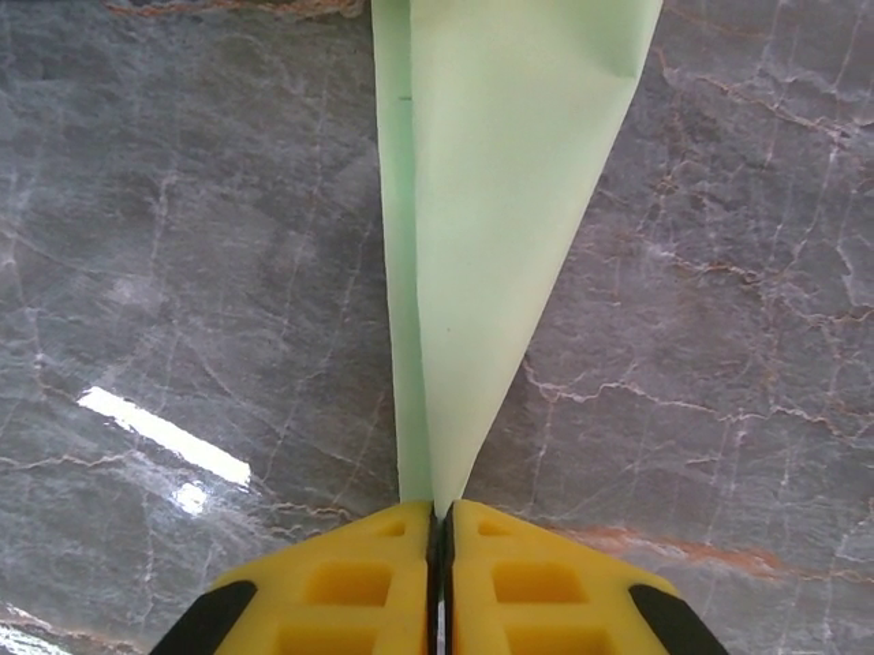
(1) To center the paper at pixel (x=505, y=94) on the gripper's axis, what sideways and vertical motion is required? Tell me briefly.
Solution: Approximately 0.4 in right and 2.7 in up.
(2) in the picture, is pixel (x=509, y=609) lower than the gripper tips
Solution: Yes.
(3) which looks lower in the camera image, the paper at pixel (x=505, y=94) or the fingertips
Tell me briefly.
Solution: The fingertips are lower in the camera image.
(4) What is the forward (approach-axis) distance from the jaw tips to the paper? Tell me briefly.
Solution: 0.8 in forward.
